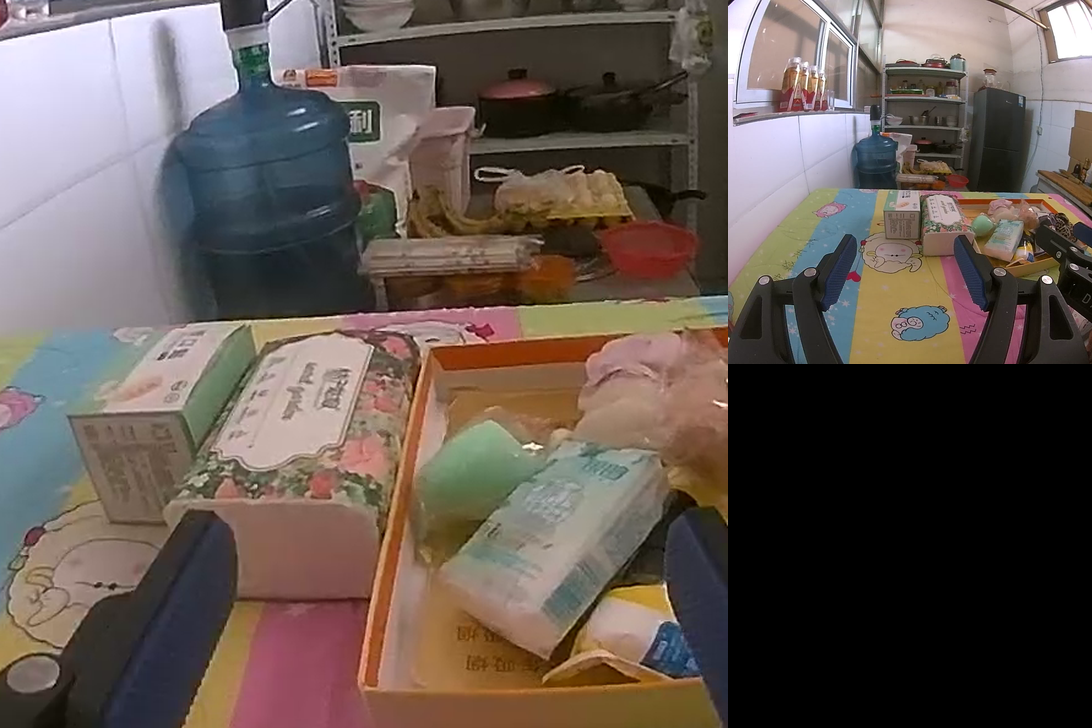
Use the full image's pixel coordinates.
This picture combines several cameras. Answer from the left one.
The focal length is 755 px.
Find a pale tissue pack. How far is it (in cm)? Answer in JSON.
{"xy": [558, 538], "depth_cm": 24.1}
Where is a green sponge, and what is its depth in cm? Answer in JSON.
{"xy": [474, 461], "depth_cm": 30.1}
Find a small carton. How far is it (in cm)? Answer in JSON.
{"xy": [162, 416], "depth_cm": 30.7}
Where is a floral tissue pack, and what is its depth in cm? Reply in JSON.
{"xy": [309, 446], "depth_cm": 28.6}
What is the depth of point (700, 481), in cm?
26.1
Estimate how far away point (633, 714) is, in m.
0.202
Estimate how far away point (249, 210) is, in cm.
107.0
